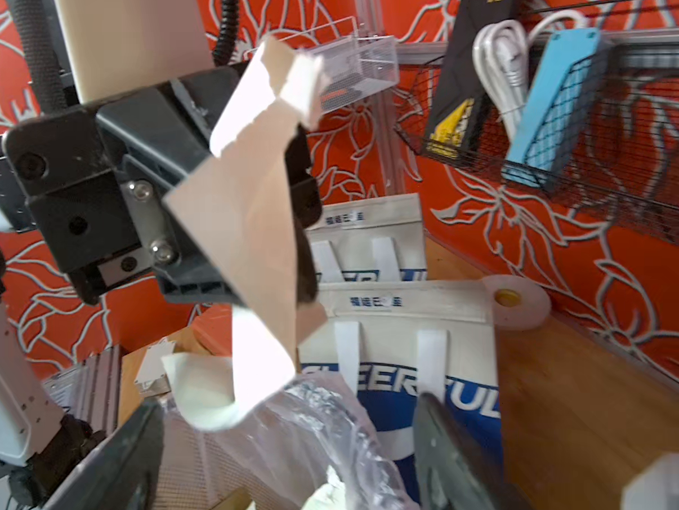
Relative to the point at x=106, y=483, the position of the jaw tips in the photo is higher.
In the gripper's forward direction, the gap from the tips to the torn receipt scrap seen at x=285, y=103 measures 0.7 centimetres.
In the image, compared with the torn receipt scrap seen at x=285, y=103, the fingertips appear lower.
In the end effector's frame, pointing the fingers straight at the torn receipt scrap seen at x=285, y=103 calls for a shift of 0.2 centimetres to the left and 7.2 centimetres up.
